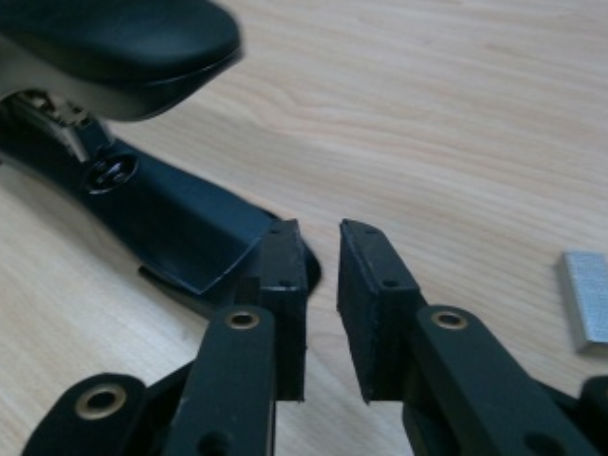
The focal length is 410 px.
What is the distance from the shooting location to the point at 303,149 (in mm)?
215

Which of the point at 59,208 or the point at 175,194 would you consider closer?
the point at 175,194

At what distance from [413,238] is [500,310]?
0.139 feet

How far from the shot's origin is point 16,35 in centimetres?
10.7

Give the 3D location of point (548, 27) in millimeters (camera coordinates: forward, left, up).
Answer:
(276, -159, 131)

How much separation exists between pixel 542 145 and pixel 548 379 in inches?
4.67

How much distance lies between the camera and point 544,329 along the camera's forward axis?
145 millimetres

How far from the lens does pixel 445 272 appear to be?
0.162 m

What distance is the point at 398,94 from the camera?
240 millimetres

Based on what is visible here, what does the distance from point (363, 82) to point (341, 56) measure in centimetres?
3.5

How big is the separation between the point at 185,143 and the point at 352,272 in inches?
6.51

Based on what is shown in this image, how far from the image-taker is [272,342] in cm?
6.4

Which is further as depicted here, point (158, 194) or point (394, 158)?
point (394, 158)

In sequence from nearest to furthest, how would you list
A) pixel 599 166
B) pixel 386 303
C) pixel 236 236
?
pixel 386 303 < pixel 236 236 < pixel 599 166

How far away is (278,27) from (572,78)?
19.3 cm

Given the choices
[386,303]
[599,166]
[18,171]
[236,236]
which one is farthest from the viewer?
[18,171]

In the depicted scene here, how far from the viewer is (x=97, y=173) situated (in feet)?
0.605

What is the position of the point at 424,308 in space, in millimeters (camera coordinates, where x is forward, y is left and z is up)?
(75, -21, -14)

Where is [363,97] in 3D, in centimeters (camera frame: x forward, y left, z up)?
(23.9, -3.4, 7.5)

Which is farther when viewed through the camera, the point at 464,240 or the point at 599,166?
the point at 599,166

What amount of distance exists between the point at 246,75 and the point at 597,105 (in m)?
0.198

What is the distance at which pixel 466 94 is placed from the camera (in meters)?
0.235

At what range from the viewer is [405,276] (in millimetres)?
79
